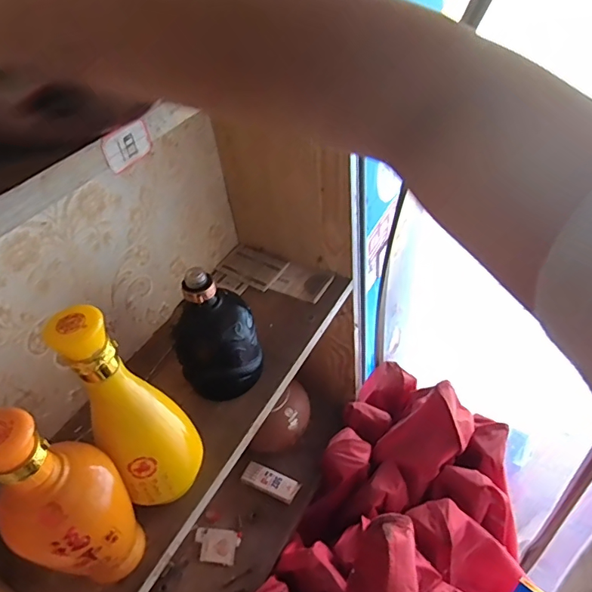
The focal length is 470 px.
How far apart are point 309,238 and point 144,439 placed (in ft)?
1.307

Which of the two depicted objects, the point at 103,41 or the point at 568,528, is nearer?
the point at 103,41

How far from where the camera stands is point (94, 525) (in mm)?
372

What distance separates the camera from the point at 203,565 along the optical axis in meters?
0.782

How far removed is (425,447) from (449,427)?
0.056 metres

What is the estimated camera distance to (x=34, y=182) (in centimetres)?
24.4

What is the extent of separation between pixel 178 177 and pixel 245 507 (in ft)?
1.935

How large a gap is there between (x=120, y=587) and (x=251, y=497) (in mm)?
433

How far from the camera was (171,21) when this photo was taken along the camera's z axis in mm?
219

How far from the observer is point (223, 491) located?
2.871 feet

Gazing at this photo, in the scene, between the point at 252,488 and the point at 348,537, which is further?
the point at 252,488

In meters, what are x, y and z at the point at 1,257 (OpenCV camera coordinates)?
(-0.288, -0.037, 0.457)

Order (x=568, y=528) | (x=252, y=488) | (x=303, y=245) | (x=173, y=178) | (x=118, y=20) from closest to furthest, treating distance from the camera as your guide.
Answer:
1. (x=118, y=20)
2. (x=173, y=178)
3. (x=303, y=245)
4. (x=252, y=488)
5. (x=568, y=528)

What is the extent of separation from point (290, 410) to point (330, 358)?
0.126 m

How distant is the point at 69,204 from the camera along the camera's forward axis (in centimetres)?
50.6

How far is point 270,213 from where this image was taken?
0.724m

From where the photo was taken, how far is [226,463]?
0.536 metres

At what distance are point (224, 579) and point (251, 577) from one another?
4.5 cm

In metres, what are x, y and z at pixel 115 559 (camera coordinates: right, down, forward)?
(-0.157, 0.229, 0.407)

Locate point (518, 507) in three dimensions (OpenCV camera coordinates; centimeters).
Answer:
(97.5, 92.5, 205.0)

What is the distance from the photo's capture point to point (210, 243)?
0.747 meters

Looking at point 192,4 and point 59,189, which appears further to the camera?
point 59,189

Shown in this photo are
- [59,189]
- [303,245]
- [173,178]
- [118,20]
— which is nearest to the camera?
[118,20]
